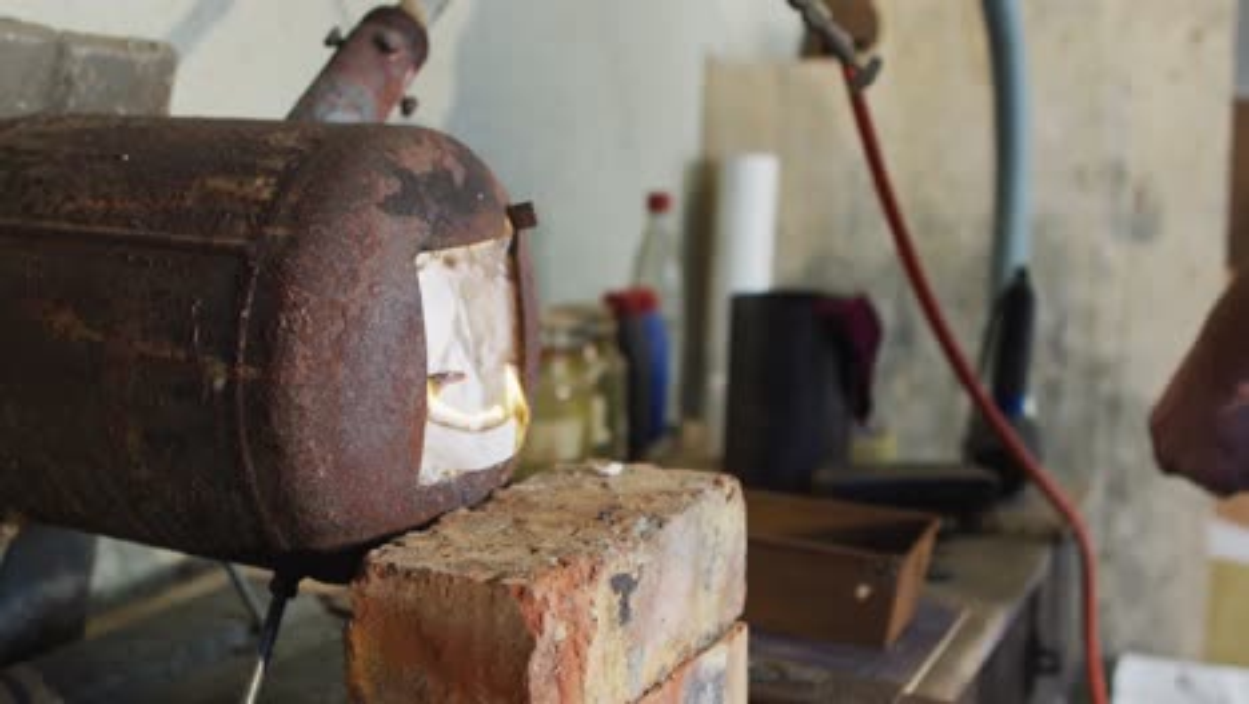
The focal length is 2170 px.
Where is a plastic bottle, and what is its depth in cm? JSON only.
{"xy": [665, 286], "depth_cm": 292.3}
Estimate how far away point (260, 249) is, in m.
1.430
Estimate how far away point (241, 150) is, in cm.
148.3
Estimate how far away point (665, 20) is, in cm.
290.4
